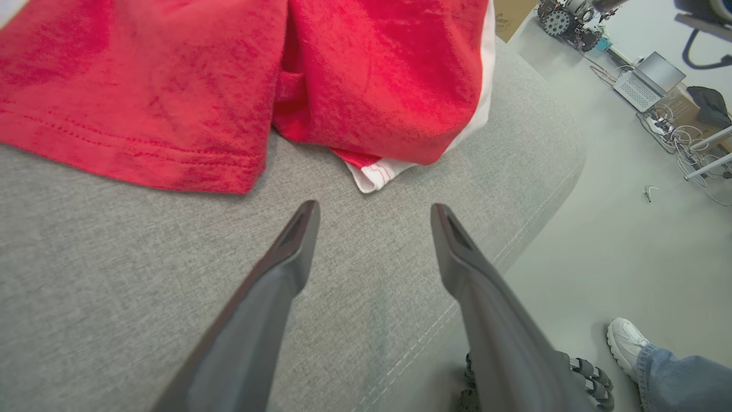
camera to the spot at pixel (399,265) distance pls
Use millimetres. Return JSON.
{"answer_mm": 167}

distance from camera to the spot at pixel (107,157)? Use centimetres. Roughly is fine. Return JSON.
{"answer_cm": 11}

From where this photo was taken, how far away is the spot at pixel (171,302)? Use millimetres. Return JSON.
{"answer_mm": 106}

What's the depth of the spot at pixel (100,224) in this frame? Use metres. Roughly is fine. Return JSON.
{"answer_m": 0.11}

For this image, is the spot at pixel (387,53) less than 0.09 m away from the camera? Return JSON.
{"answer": false}

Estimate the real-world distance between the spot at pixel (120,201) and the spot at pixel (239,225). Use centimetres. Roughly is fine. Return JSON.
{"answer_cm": 5}

